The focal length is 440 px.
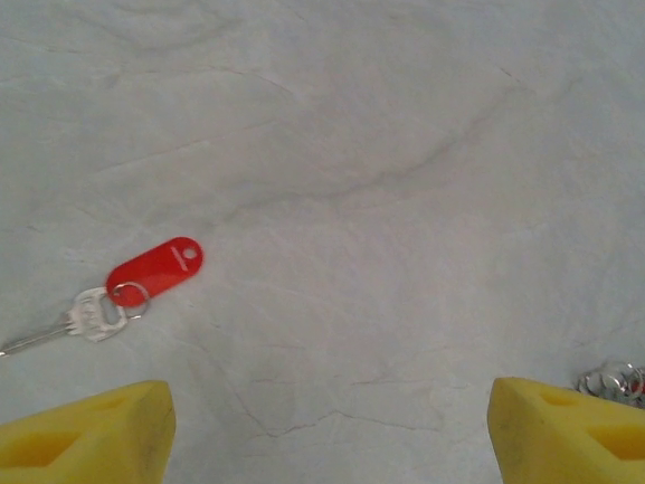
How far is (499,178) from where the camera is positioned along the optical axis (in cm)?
28.8

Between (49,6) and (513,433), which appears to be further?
(49,6)

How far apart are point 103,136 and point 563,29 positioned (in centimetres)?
34.2

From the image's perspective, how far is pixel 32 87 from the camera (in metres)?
0.226

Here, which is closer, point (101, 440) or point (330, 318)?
point (101, 440)

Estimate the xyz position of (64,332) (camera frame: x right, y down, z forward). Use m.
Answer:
(-0.120, 0.042, 0.205)

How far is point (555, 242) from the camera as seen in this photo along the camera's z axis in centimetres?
28.8

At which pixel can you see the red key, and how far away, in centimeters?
[154,268], 22.0 centimeters

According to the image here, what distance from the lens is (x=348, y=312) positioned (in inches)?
9.52

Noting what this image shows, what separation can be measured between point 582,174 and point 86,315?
324mm

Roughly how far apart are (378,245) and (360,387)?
0.260 ft

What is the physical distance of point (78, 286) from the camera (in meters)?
0.211

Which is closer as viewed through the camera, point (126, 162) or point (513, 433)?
point (513, 433)

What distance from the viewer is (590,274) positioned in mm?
290

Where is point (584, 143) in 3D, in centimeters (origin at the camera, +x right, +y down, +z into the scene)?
(19.1, -7.2, 31.5)

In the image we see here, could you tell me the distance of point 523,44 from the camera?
0.323 m

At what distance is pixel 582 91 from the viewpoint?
0.327 meters

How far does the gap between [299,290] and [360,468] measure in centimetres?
9.7
